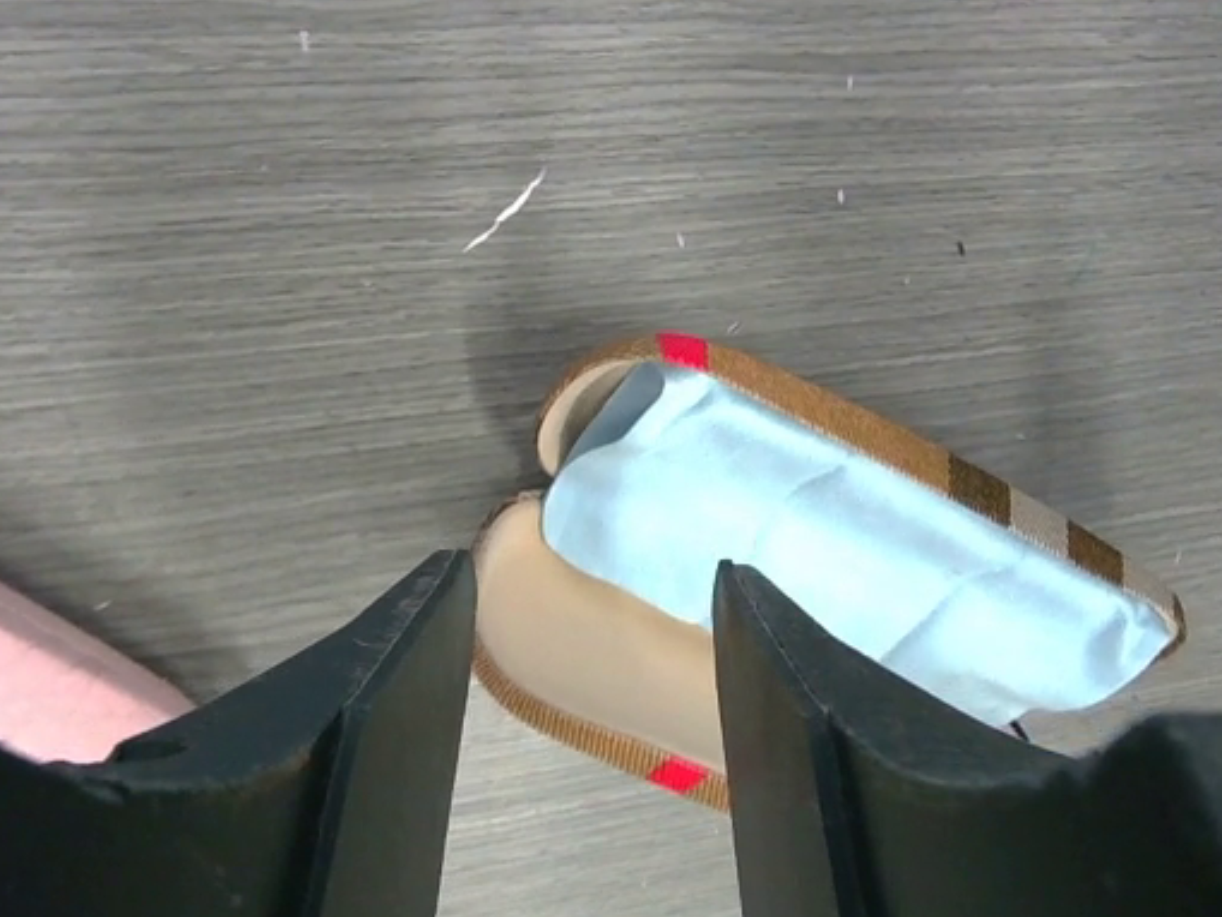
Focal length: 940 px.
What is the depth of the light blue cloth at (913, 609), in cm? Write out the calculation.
Physical size ~ 13.8 cm
Opposite edges: (580, 440), (1096, 702)
Size in the image = sqrt((1096 - 580)**2 + (702 - 440)**2) = 579 px
Distance from the camera = focal length * physical size / size in the image = 940 * 13.8 / 579 = 22.4 cm
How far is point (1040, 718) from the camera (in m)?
0.27
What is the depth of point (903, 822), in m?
0.06
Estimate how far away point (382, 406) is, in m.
0.22
